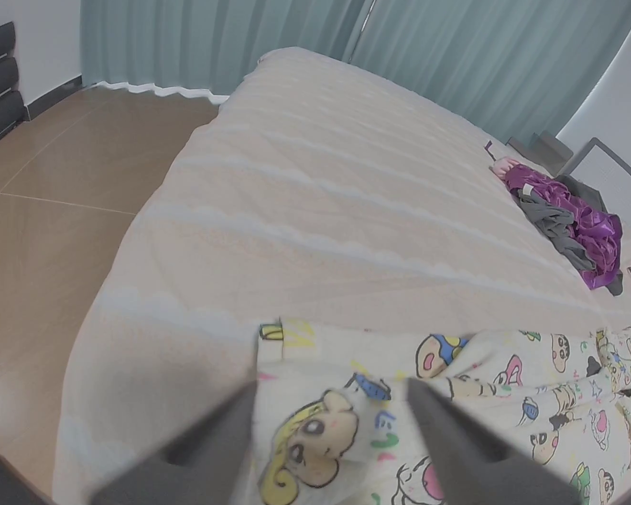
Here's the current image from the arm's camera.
How much distance separates the camera from the point at [520, 405]? [mm] Tell me briefly.
Answer: 103 mm or so.
As seen in the photo, which lies farther from the camera: the point at [353, 477] or the point at [520, 300]? Tell me briefly.
Answer: Probably the point at [520, 300].
In three-dimensional space, how far apart are the point at [520, 300] and the point at [520, 405]? [mm] Tell me briefly.
Answer: 153 mm or so.
Distance between the point at [230, 197] and the point at [185, 215] please
[mm] Tell me briefly.
Answer: About 38 mm apart.
